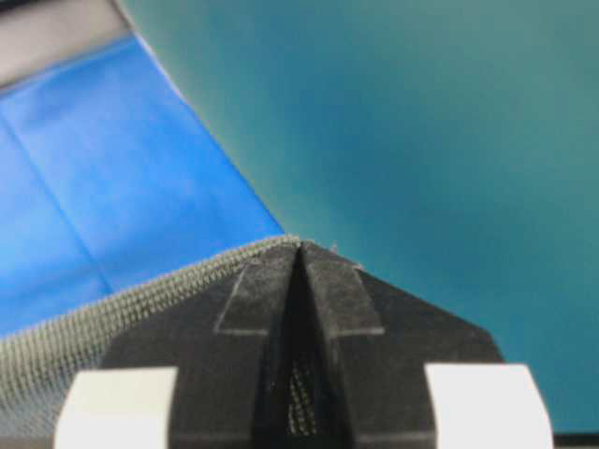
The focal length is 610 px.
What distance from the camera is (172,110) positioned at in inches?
24.39

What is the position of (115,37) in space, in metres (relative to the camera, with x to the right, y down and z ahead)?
(-0.201, -0.218, 0.678)

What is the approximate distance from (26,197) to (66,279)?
10.1 centimetres

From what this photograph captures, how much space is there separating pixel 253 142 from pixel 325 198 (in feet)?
0.33

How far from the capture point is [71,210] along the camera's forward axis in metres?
0.54

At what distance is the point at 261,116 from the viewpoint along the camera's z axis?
19.93 inches

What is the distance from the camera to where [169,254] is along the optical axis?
0.52 metres

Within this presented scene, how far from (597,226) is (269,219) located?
1.043 ft

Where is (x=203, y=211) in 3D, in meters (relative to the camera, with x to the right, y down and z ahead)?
(-0.083, -0.019, 0.545)

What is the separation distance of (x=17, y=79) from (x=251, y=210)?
29.9 centimetres

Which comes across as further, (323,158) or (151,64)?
(151,64)

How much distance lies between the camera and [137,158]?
580 millimetres

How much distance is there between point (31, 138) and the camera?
58.9 cm

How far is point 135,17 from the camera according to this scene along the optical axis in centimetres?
65.2

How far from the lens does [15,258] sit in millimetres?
510

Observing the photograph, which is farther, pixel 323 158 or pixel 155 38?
pixel 155 38

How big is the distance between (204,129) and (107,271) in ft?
0.59

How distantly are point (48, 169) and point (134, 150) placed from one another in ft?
0.26

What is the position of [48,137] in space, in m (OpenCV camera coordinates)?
(-0.241, -0.094, 0.592)

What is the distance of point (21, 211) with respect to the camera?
0.54 m
